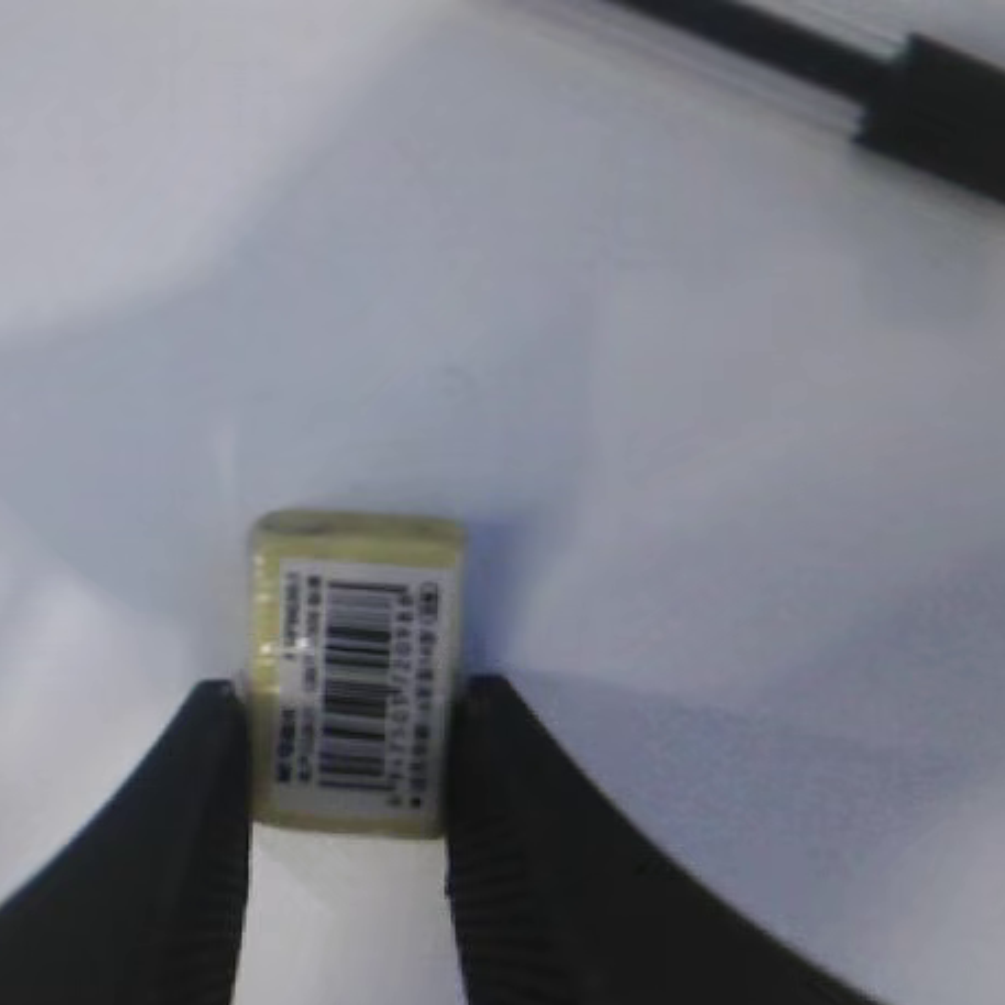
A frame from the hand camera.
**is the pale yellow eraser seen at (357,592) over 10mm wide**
yes

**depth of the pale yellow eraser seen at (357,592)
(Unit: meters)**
Close to 0.108m.

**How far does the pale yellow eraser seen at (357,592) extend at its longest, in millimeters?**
My estimate is 33mm.

